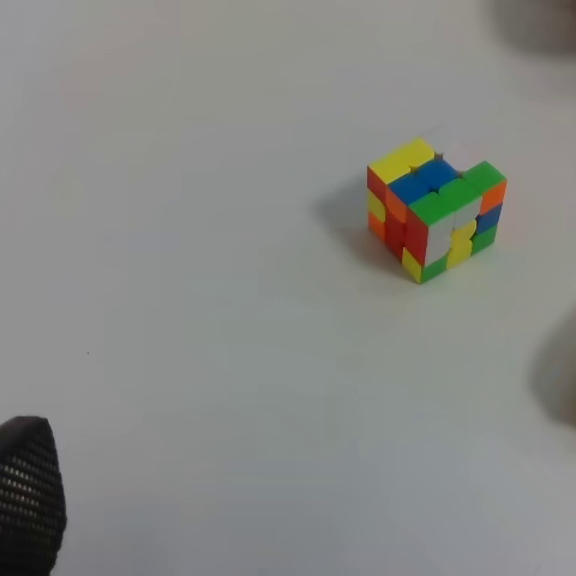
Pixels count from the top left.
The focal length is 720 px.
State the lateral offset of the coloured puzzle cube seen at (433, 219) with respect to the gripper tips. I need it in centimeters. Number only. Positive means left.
-3.9
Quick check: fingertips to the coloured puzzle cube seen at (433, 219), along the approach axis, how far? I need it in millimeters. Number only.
193
